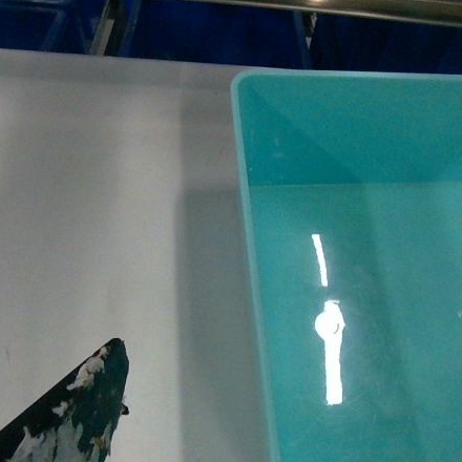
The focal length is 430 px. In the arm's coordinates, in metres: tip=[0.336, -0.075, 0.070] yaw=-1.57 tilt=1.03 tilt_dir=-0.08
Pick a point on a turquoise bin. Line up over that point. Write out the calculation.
Turquoise bin: at (419, 212)
Spot straight below the gripper: (268, 400)
Error right in the image ≈ 0.130 m
Error up in the image ≈ 0.152 m
Image right, in the arm's axes = (cos(yaw), sin(yaw)) = (cos(-1.57), sin(-1.57)) = (0.001, -1.000)
Image up, in the arm's axes = (-sin(yaw), cos(yaw)) = (1.000, 0.001)
Move = error right · image right + error up · image up = 0.130 · (0.001, -1.000) + 0.152 · (1.000, 0.001) = (0.152, -0.130) m
New position = tip + move = (0.336, -0.075) + (0.152, -0.130) = (0.488, -0.205) m
Distance to move = √(0.152² + (-0.130)²) = 0.200 m
Lined up before moving (within 0.02 m)? 0.200 ≥ 0.02, so no
